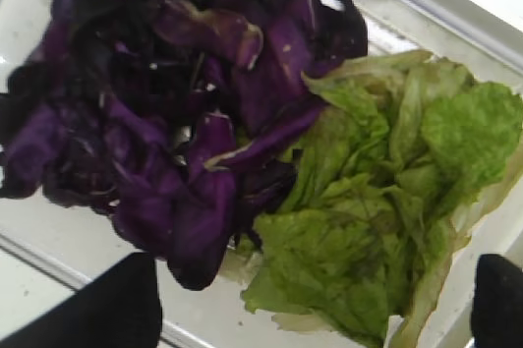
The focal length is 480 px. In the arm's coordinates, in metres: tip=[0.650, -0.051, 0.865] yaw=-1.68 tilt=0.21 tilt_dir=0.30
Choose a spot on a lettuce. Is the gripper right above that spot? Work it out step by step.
Lettuce: pixel (383, 203)
Going straight down, the gripper lands at: (326, 232)
Gap right in the picture ≈ 0.019 m
Gap up in the picture ≈ 0.009 m
Picture right, in the arm's axes = (cos(yaw), sin(yaw)) = (cos(-1.68), sin(-1.68)) = (-0.109, -0.994)
Picture up, in the arm's axes = (-sin(yaw), cos(yaw)) = (0.994, -0.109)
Move = gap right × picture right + gap up × picture up = 0.019 × (-0.109, -0.994) + 0.009 × (0.994, -0.109) = (0.007, -0.020) m
Goal = tip + move = (0.650, -0.051) + (0.007, -0.020) = (0.657, -0.071) m
Length of the move = √(0.007² + (-0.020)²) = 0.021 m
Lined up (within 0.02 m)? 0.021 ≥ 0.02, so no
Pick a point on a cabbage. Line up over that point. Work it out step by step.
Cabbage: pixel (168, 104)
Going straight down, the gripper lands at: (326, 232)
Gap right in the picture ≈ -0.056 m
Gap up in the picture ≈ 0.041 m
Picture right, in the arm's axes = (cos(yaw), sin(yaw)) = (cos(-1.68), sin(-1.68)) = (-0.109, -0.994)
Picture up, in the arm's axes = (-sin(yaw), cos(yaw)) = (0.994, -0.109)
Move = gap right × picture right + gap up × picture up = -0.056 × (-0.109, -0.994) + 0.041 × (0.994, -0.109) = (0.047, 0.051) m
Goal = tip + move = (0.650, -0.051) + (0.047, 0.051) = (0.697, 0.000) m
Length of the move = √(0.047² + 0.051²) = 0.069 m
Lined up to begin with (within 0.02 m)? 0.069 ≥ 0.02, so no
